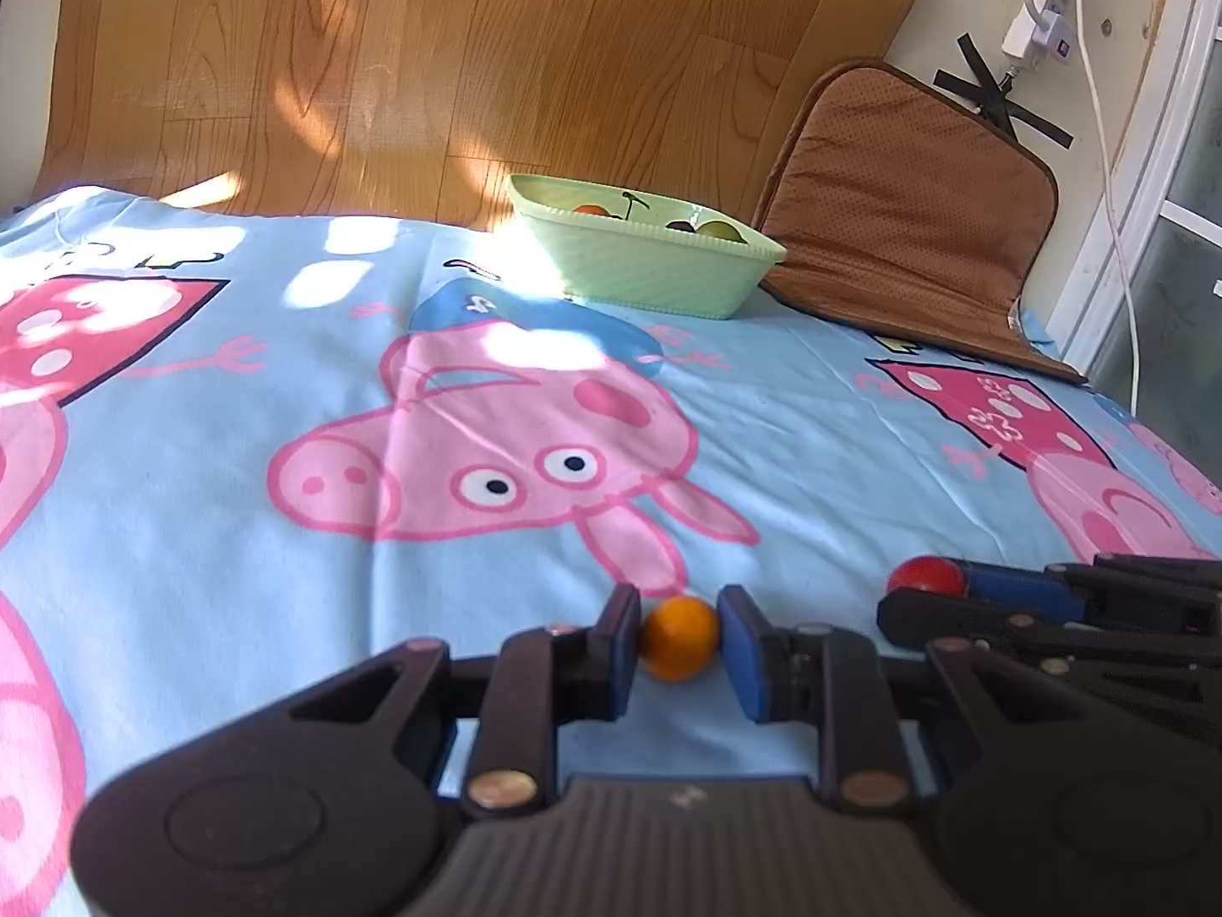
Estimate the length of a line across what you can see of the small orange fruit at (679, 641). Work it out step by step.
Physical span: about 2.2 cm
Edge pixels: (675, 683), (685, 594)
Apparent span = sqrt((685 - 675)^2 + (683 - 594)^2) = 90 px
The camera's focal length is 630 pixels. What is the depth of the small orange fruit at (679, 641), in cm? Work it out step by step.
Depth = focal length * physical span / apparent span = 630 * 2.2 / 90 = 15.4 cm
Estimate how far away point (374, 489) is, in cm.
17.8
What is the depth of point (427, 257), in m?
0.357
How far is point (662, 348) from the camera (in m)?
0.328
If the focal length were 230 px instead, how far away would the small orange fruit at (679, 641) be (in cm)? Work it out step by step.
Depth = focal length * physical span / apparent span = 230 * 2.2 / 90 = 5.6 cm
